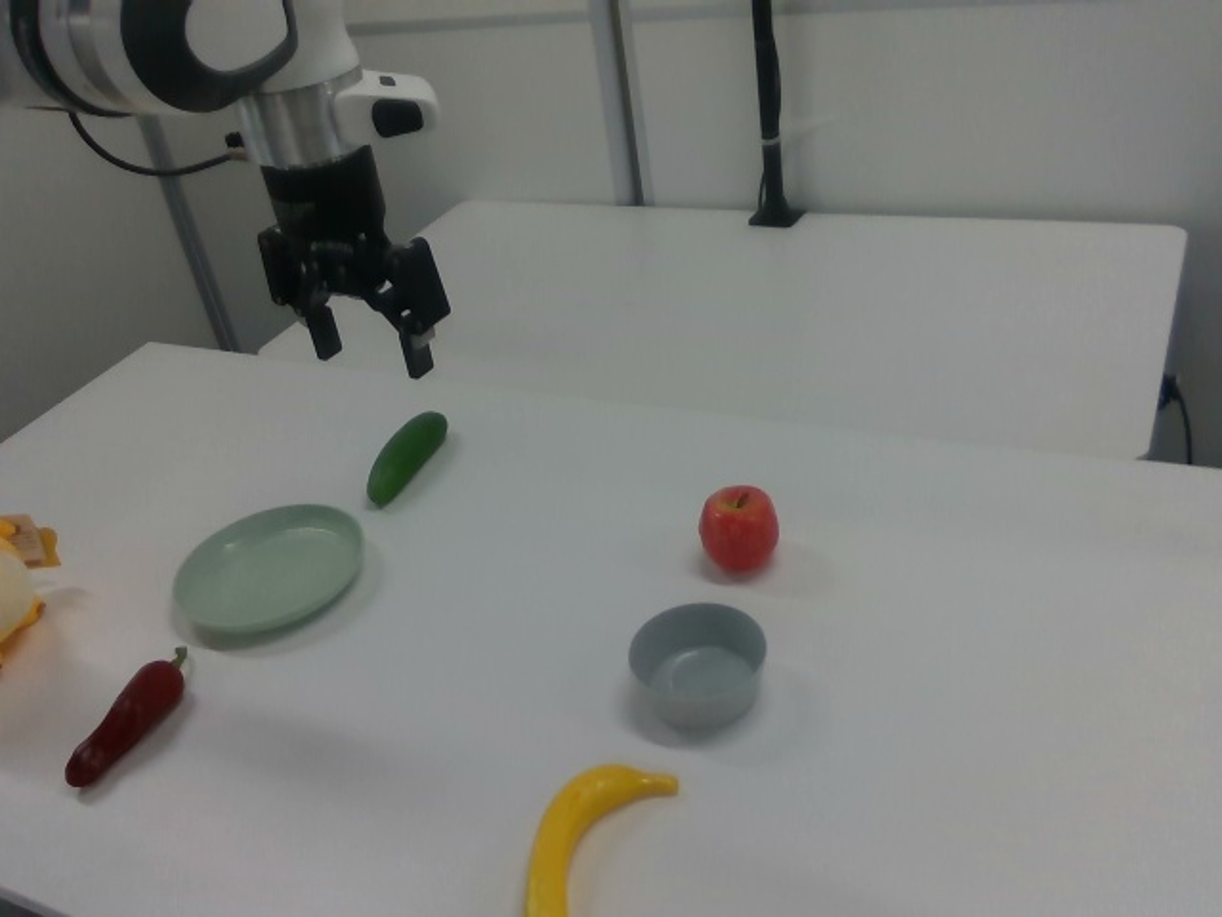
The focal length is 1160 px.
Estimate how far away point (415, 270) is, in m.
0.79
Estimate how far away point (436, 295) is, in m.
0.81
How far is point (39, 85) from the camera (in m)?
0.68
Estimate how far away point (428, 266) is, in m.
0.80
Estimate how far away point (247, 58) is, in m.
0.66
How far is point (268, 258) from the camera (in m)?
0.85
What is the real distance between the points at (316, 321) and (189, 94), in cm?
24.8
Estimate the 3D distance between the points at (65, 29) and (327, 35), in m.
0.15
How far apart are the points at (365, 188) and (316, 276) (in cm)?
8.1
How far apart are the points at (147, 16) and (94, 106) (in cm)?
9.3
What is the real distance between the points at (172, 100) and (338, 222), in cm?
15.0
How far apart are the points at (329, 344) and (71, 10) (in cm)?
31.2
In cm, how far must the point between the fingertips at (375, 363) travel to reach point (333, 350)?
4.4
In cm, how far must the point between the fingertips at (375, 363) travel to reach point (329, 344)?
4.5
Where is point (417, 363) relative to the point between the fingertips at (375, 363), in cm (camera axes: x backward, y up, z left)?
3.6, -0.3, -3.8
